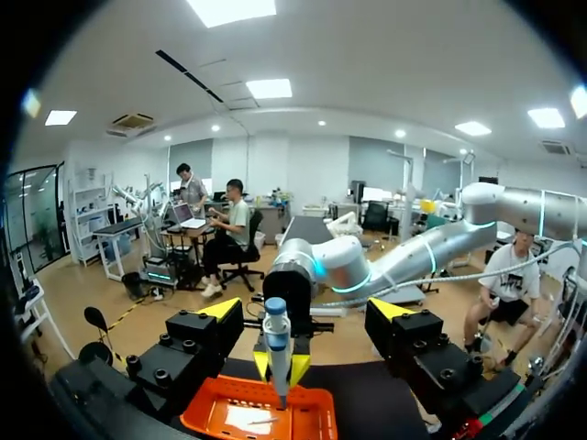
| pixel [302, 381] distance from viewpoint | 39cm |
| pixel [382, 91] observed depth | 210cm |
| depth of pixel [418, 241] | 40cm |
